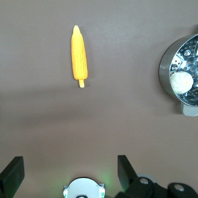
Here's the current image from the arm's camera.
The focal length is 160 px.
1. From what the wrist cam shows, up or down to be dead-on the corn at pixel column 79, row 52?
Camera frame says up.
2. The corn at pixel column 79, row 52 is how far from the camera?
About 53.5 centimetres from the camera.
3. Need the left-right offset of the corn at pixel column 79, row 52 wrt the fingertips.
Something like 0.8 centimetres to the right.
